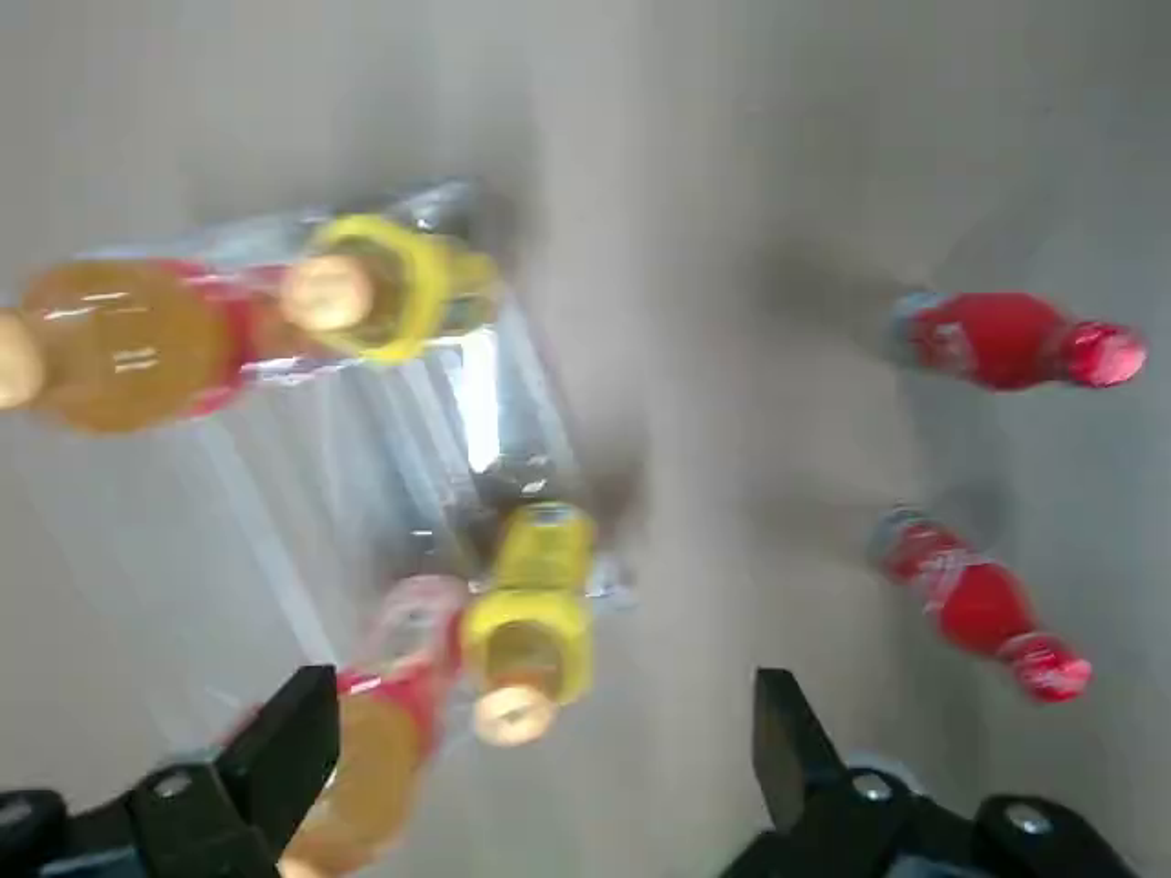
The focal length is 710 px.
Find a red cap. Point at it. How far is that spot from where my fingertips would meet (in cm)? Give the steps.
Where the fingertips would meet: at (551, 679), depth ≈ 15.6 cm
Red cap: at (1104, 355), depth ≈ 29.9 cm
Forward = object depth − fingertip depth = 29.9 − 15.6 = 14.3 cm
Right of the fingertips ≈ 22.8 cm
Down from the fingertips ≈ -9.1 cm
Distance = √(forward² + right² + down²) = √(14.3² + 22.8² + (-9.1)²) = 28.4 cm
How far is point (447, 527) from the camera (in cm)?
52.5
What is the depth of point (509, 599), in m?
0.36
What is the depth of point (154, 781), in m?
0.10
